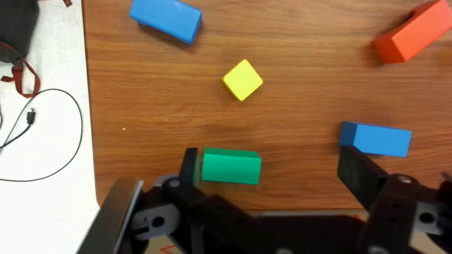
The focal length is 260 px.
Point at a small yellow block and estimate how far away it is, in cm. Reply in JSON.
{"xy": [243, 80], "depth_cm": 24.6}
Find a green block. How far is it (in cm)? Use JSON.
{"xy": [230, 167], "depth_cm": 25.0}
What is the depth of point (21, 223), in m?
1.076
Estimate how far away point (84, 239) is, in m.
0.082
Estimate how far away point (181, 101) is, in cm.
27.8
